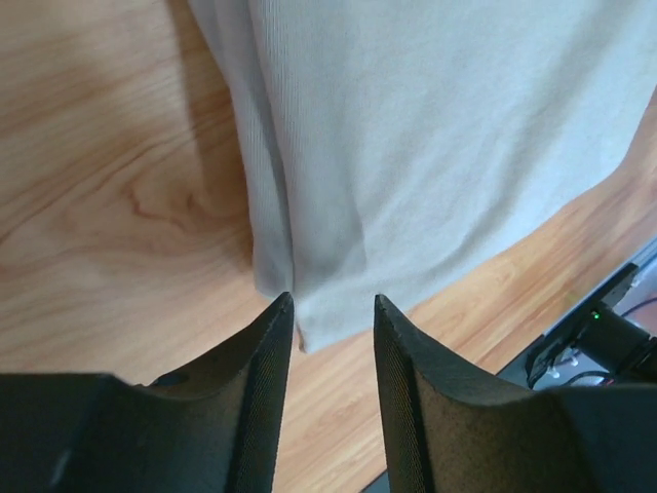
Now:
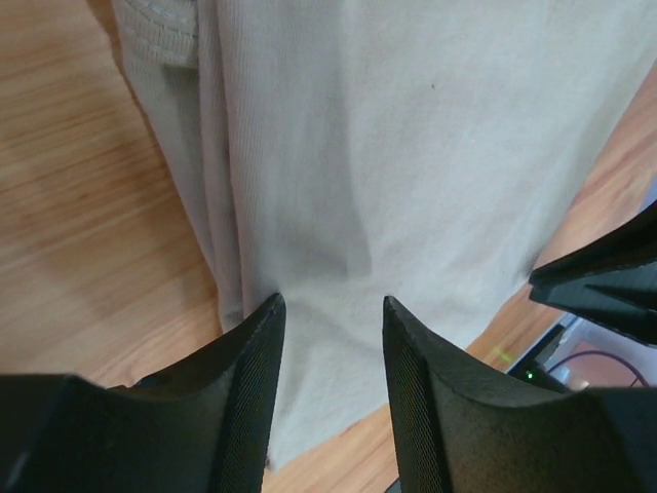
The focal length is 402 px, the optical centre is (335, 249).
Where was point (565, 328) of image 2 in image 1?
[638, 268]
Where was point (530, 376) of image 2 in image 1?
[596, 317]
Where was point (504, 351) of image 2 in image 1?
[568, 284]
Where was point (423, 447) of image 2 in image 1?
on the gripper
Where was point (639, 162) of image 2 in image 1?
out of view
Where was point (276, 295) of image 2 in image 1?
on the gripper
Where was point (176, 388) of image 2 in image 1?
on the gripper
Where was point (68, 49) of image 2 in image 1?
out of view
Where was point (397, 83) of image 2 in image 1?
out of view
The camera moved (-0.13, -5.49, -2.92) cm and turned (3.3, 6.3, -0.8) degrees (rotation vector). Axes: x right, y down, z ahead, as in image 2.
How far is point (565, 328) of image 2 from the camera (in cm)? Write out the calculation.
Match in image 1: (638, 268)
Lens distortion: small
With the camera's turn undone = (638, 268) rotated by (-3.3, -6.3, 0.8) degrees = (574, 293)
Disparity in y = 293 - 328 = -35 px
Pixels from centre = 293 - 249 = 44 px
Depth = (focal length * move down - pixels from centre * move ahead) / disparity = (402 * (-5.49) - 44 * (-2.92)) / (-35) = (-2206.98 - (-128.48)) / (-35) = -2078.5 / (-35) = 59.4 cm
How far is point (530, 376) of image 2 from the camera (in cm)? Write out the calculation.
Match in image 1: (596, 317)
Lens distortion: small
With the camera's turn undone = (596, 317) rotated by (-3.3, -6.3, 0.8) degrees = (539, 339)
Disparity in y = 339 - 376 = -37 px
Pixels from centre = 339 - 249 = 90 px
Depth = (focal length * move down - pixels from centre * move ahead) / disparity = (402 * (-5.49) - 90 * (-2.92)) / (-37) = (-2206.98 - (-262.8)) / (-37) = -1944.18 / (-37) = 52.5 cm
